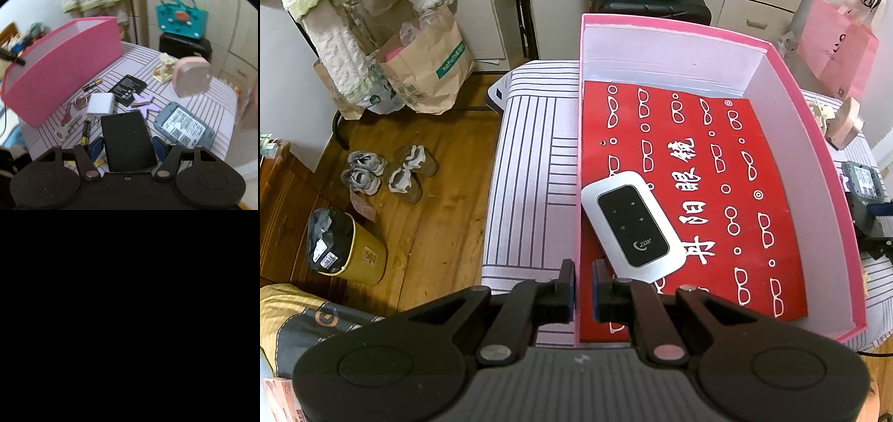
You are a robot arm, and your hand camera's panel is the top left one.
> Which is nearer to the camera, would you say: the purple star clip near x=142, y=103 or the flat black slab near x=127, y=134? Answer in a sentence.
Depth-wise, of the purple star clip near x=142, y=103 and the flat black slab near x=127, y=134, the nearer is the flat black slab.
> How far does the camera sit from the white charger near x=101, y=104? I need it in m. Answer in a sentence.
In camera coordinates, the white charger near x=101, y=104 has a depth of 0.196 metres.
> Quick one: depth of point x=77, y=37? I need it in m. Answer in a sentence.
The camera is separated from point x=77, y=37 by 0.174 metres.
